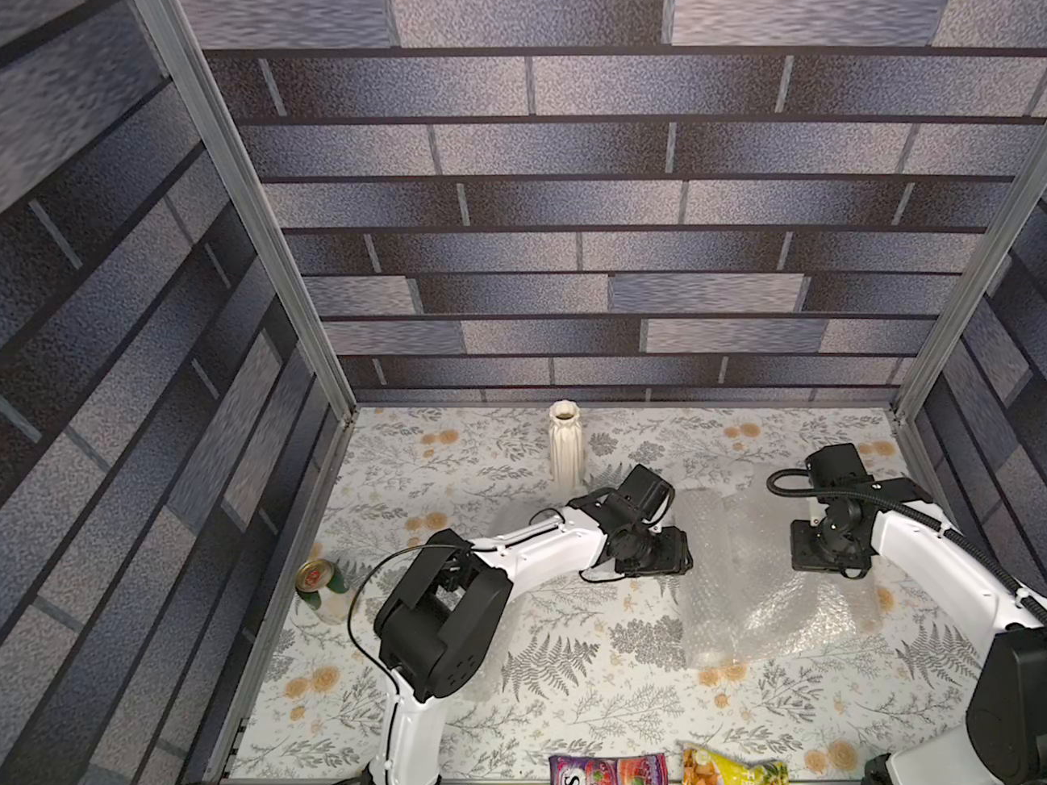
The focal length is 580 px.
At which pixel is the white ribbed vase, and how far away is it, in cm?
(565, 417), 98.0 cm
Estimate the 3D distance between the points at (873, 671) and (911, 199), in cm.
74.6
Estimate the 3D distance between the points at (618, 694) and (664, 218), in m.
0.756
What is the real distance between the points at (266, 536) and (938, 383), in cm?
129.9
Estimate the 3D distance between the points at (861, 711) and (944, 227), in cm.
78.5
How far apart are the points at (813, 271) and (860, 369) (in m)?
0.275
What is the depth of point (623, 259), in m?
1.023
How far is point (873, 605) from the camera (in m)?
0.916
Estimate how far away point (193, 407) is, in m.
0.803
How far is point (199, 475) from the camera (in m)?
0.819
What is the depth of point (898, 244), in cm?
100.0
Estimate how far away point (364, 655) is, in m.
0.529
